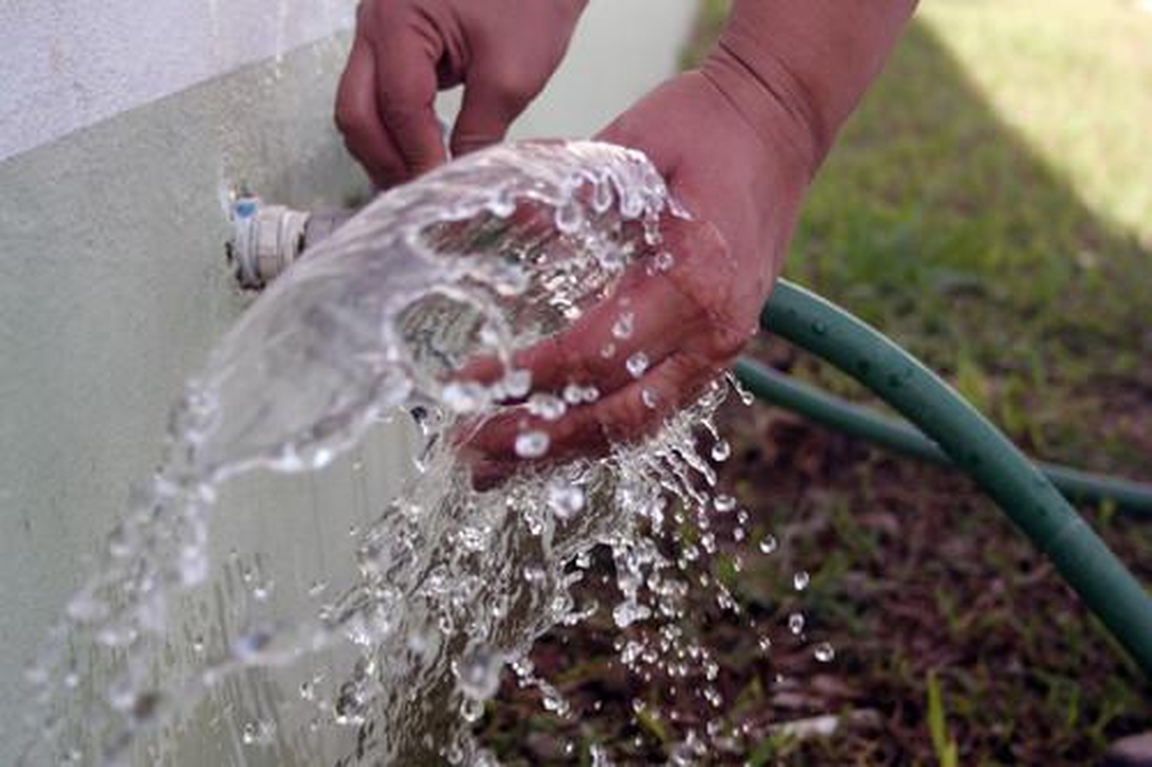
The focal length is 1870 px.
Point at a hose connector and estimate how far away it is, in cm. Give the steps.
Location: (275, 238)
Opposite edges: (231, 256), (349, 210)
Apparent size = √((349 − 231)² + (256 − 210)²) = 127 px
True size ≈ 4.5 cm
Distance = focal length × true size / apparent size = 1870 × 4.5 / 127 = 66.3 cm
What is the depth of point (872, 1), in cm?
64.0
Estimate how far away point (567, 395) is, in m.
0.569
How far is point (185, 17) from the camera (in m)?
0.629
